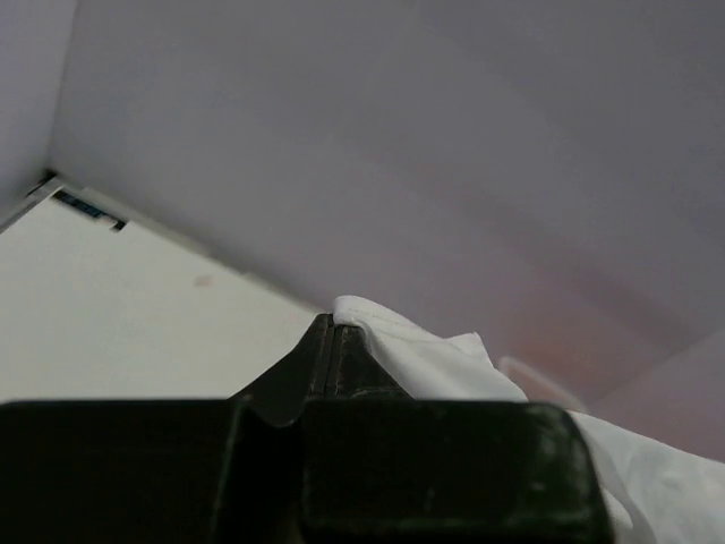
estimated depth of the point at column 305, row 18 ... 58.0 cm
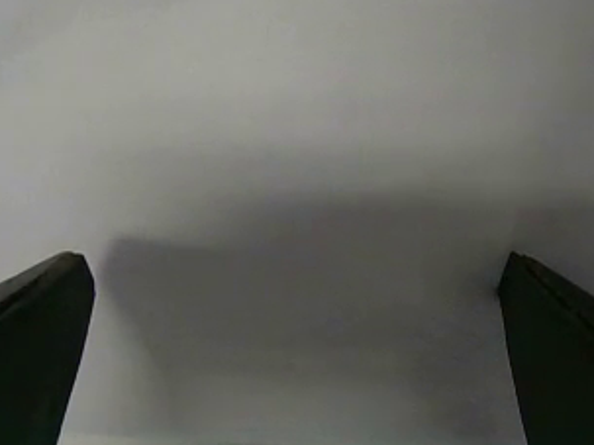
estimated depth of the point at column 442, row 412 ... 16.3 cm
